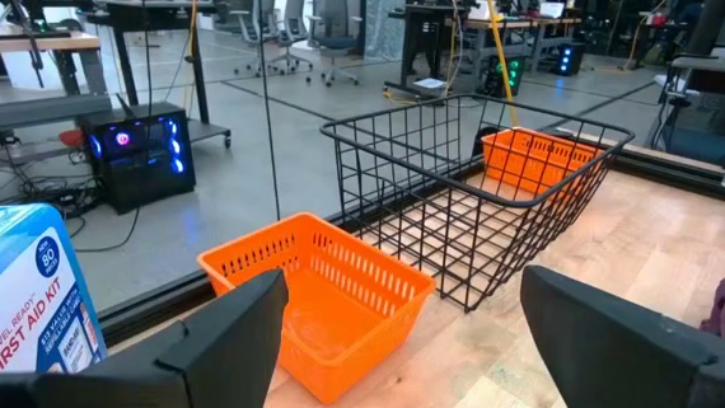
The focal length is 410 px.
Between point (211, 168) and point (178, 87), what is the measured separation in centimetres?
137.4

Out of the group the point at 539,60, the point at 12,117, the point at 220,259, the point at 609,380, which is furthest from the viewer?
the point at 539,60

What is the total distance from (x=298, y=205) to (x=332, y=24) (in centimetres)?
279.8

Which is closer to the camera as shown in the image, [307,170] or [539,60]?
[307,170]

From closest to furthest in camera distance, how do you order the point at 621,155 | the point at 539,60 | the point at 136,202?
the point at 621,155
the point at 136,202
the point at 539,60

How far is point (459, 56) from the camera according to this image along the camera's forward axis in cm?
364.6

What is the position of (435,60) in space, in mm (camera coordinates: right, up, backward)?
(710, 1393, -4001)

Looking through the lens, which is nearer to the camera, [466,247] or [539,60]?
[466,247]

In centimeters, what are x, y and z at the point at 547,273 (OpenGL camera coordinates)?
(4.4, -1.7, -9.8)

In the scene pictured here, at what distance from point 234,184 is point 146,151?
0.472 meters

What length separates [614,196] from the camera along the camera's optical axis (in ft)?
1.906

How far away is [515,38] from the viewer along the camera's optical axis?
4416 mm

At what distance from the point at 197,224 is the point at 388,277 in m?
1.797

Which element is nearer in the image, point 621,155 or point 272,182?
point 621,155

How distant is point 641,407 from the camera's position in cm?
6.5

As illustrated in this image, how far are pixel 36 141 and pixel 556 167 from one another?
2713mm

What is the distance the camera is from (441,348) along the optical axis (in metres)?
0.316

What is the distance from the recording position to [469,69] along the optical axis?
3744 mm

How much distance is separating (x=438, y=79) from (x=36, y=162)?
310.1 centimetres

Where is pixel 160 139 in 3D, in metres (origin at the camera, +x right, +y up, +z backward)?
(-0.999, 0.320, -2.042)

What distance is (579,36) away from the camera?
4.668 m

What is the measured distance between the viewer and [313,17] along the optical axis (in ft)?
13.647

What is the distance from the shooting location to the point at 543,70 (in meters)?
4.729
